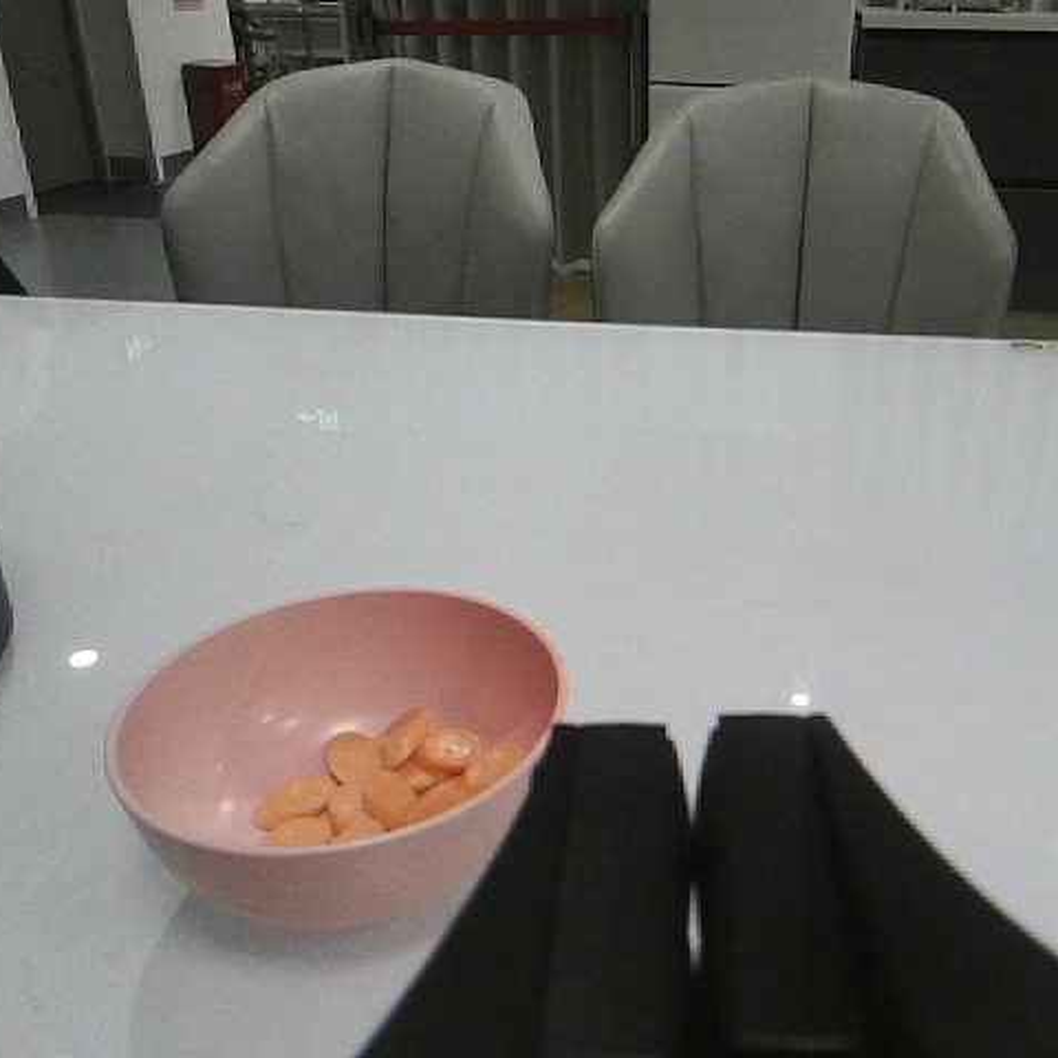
Can the hand, opened 90 millimeters, get around the bowl at pixel (239,715)? Yes or no?
No.
So how far away from us is the bowl at pixel (239,715) in this picture (mm)? Leave out the unit.
369
